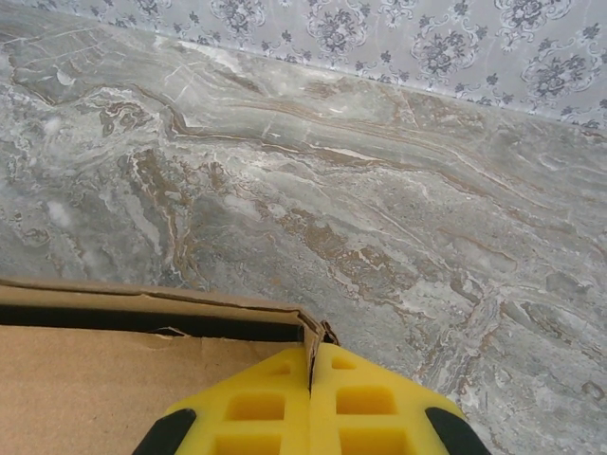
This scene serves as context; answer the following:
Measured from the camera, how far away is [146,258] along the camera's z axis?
0.977 ft

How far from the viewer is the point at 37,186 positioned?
33.0cm

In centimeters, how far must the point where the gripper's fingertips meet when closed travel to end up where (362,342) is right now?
18.6

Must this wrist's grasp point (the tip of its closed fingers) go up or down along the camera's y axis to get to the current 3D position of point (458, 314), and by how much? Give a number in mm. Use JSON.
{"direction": "down", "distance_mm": 30}

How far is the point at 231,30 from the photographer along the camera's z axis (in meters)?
0.438

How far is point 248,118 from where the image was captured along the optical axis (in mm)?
377

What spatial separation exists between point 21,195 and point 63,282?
0.337 ft

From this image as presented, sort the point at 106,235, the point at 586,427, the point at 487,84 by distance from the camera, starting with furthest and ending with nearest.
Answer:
the point at 487,84 > the point at 106,235 > the point at 586,427

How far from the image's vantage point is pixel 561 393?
254mm

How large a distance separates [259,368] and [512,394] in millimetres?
246

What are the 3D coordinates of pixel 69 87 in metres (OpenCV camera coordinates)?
(-0.253, -0.151, 0.395)

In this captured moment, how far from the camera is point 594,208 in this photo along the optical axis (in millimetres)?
332

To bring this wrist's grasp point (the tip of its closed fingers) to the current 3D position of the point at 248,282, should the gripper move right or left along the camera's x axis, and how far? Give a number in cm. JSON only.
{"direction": "left", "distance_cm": 4.5}

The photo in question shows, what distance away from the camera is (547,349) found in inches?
10.57

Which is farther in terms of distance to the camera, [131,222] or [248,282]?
[131,222]

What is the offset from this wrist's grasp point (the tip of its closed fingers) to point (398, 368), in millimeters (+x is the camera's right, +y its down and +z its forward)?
(65, 64, 167)

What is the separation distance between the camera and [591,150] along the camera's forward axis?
0.367 m

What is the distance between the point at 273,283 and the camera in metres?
0.290

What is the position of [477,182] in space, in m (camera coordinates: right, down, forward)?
(0.161, -0.042, 0.343)

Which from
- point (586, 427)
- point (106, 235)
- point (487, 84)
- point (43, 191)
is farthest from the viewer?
point (487, 84)

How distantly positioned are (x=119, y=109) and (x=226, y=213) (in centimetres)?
17.6

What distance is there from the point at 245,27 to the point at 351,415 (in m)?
0.459

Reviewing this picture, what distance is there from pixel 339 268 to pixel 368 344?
62mm

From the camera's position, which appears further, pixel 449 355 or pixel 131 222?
pixel 131 222

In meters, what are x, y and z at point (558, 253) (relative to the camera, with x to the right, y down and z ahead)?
(0.213, 0.022, 0.308)

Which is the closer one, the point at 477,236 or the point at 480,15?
the point at 477,236

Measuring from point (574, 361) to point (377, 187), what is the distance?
0.199 metres
